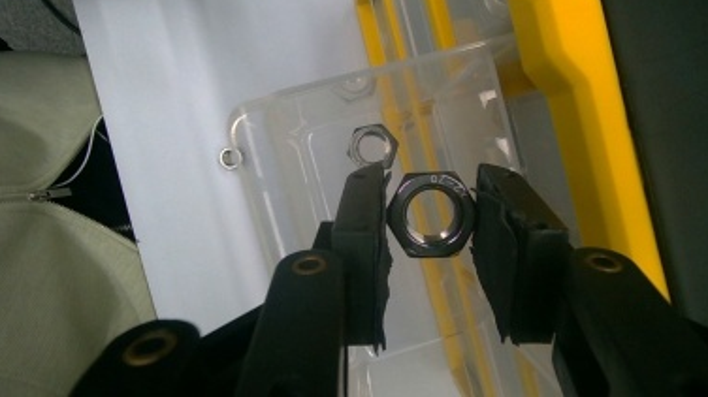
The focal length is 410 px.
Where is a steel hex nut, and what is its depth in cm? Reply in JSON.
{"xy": [447, 247], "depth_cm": 9.4}
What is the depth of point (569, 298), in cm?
6.8
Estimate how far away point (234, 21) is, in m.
0.39
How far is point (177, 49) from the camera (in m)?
0.38
